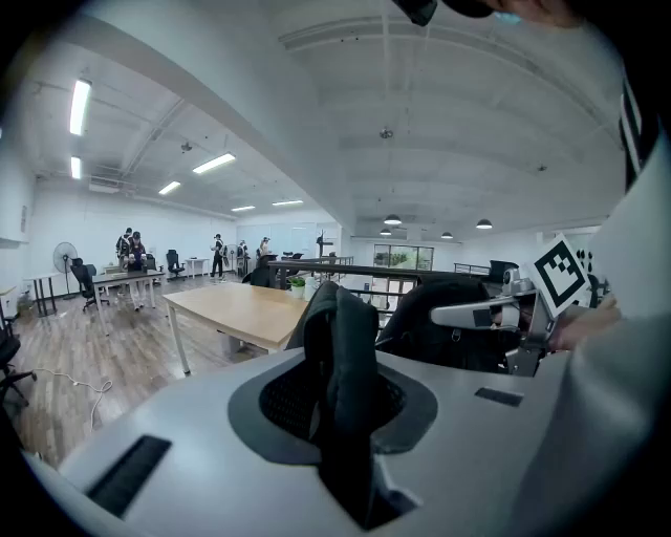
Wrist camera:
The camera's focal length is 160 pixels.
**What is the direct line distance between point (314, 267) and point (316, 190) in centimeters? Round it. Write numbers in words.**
One hundred sixty-six centimetres.

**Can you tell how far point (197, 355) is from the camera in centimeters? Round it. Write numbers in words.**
One hundred thirty-one centimetres.

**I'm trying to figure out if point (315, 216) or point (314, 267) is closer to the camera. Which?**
Point (314, 267).

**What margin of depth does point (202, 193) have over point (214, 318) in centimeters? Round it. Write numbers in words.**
Four hundred twenty-one centimetres.

